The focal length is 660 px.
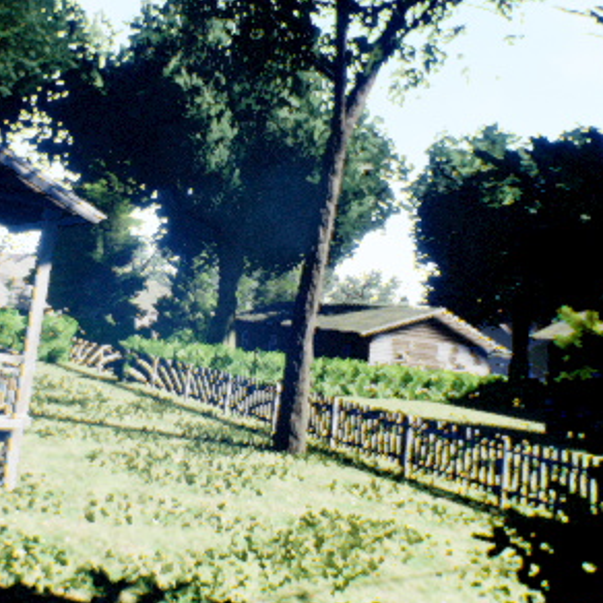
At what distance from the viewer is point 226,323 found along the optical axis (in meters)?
48.2

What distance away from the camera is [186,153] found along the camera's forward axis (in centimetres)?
3927

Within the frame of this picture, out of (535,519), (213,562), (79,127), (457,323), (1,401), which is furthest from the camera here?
(457,323)

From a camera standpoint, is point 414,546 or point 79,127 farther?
point 79,127

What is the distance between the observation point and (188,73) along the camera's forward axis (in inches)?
1563

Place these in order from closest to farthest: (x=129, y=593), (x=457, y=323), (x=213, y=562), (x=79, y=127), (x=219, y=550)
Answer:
(x=129, y=593), (x=213, y=562), (x=219, y=550), (x=79, y=127), (x=457, y=323)

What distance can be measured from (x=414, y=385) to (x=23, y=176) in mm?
32365

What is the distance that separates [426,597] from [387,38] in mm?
14477

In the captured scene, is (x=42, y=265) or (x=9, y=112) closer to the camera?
(x=42, y=265)

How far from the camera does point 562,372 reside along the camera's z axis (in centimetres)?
768

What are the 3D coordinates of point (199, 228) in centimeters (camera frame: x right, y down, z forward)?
(-844, -605, 5295)

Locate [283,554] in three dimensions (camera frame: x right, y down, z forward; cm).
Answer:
(-28, 333, 913)

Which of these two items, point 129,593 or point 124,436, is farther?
point 124,436

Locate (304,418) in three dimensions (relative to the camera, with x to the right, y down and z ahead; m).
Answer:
(0.01, 2.89, 17.07)

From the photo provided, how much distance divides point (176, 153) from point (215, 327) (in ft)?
49.8

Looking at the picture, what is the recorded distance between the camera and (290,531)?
1030 centimetres

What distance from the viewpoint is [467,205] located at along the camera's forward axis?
177ft

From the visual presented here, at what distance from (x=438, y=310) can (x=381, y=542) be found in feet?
118

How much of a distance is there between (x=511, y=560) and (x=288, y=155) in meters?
33.1

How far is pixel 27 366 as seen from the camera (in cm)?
1036

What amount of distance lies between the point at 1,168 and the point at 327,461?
10387 mm

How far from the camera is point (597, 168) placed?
4095mm

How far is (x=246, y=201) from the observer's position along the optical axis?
143ft
